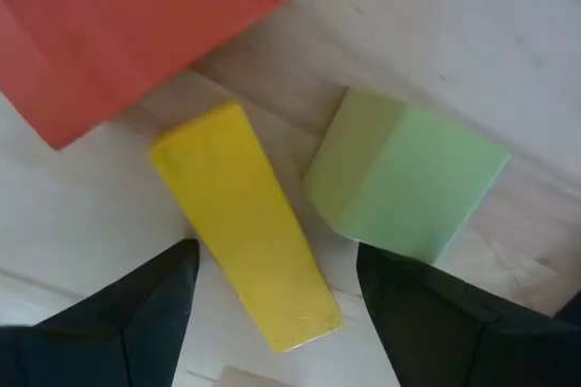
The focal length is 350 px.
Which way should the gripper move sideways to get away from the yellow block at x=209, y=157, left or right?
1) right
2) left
1
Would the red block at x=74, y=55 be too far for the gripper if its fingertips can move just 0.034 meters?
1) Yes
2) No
1
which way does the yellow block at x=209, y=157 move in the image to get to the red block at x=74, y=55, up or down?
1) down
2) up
2
